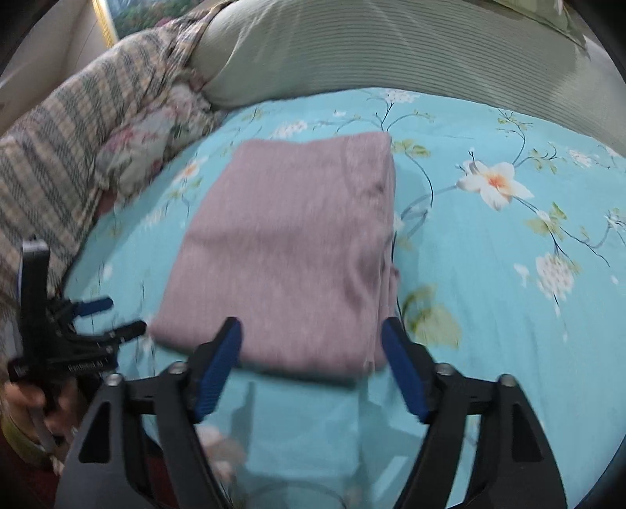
Q: Distance of the folded mauve garment @ x=289, y=250 from the lens? A rough figure will do. Tell me briefly.
A: I'd say 20 cm.
Q: what is distance of the turquoise flowered bedsheet @ x=489, y=313 to the camera
A rough figure will do. Tell me briefly.
A: Maybe 14 cm.
Q: For this image, determine the depth of pixel x=434, y=369. A rough figure will do. Tell me briefly.
A: About 7 cm.
Q: Let me know the depth of pixel x=308, y=249. A rough figure will do. Tell me briefly.
A: 19 cm, roughly.
Q: How far is pixel x=248, y=79 from where the picture was taken? A rough figure will do. Tell me briefly.
A: I'd estimate 50 cm.
Q: Which of the two, pixel x=161, y=164 or pixel x=191, y=214, is further from the camera? Tell me briefly.
A: Pixel x=161, y=164 is farther.
Q: Give the depth of pixel x=344, y=101 relative to the camera. A rough figure will do. Tell me briefly.
A: It's roughly 42 cm from the lens.
